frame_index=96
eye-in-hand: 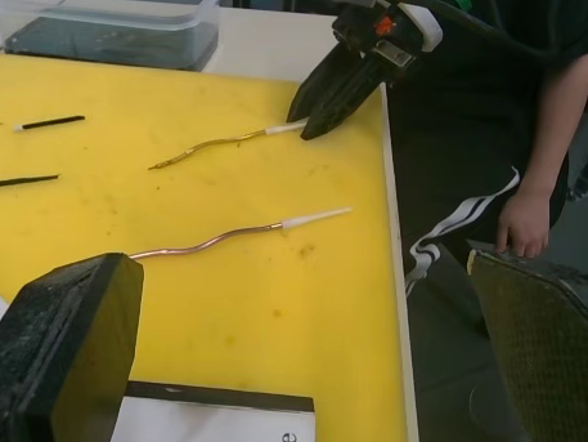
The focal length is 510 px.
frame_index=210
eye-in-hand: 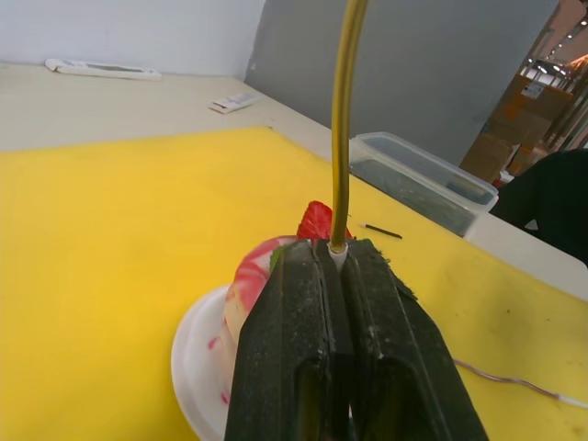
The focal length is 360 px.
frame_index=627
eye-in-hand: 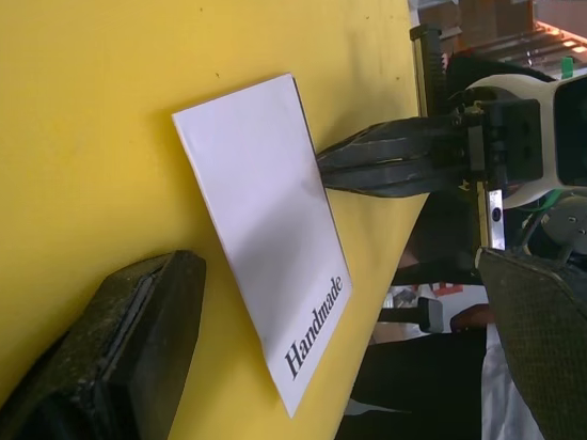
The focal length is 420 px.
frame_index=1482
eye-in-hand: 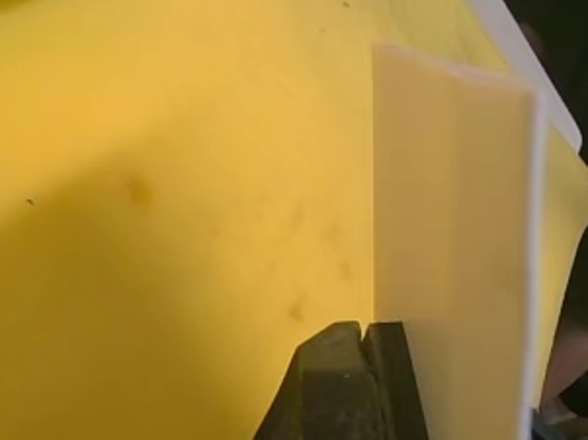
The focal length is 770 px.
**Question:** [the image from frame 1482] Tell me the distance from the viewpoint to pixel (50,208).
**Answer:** roughly 12.3 cm

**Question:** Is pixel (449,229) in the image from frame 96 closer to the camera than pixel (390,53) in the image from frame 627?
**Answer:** no

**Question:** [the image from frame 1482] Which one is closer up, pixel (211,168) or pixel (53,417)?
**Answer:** pixel (53,417)

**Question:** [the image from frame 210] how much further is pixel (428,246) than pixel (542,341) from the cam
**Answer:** roughly 8.7 cm

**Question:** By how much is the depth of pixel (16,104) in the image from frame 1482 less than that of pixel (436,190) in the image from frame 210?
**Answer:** 34.2 cm

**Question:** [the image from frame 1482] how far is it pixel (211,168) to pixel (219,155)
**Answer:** roughly 0.6 cm

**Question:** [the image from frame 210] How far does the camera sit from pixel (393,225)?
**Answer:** roughly 42.6 cm

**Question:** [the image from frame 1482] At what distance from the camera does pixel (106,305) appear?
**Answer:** roughly 12.2 cm

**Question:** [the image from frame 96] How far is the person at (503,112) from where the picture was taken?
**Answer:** roughly 91.8 cm

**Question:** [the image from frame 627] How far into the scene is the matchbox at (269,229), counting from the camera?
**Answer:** roughly 11.5 cm

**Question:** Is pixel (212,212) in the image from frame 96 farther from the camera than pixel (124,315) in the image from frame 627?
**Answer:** yes

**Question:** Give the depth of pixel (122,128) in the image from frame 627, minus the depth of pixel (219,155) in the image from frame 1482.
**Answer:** -8.3 cm

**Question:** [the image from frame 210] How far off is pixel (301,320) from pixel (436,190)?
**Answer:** roughly 45.2 cm

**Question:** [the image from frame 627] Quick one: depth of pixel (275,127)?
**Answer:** roughly 12.5 cm

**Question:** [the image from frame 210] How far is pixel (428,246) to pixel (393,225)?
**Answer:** roughly 4.6 cm

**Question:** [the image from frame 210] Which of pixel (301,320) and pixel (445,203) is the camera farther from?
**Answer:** pixel (445,203)

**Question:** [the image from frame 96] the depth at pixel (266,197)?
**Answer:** roughly 32.3 cm

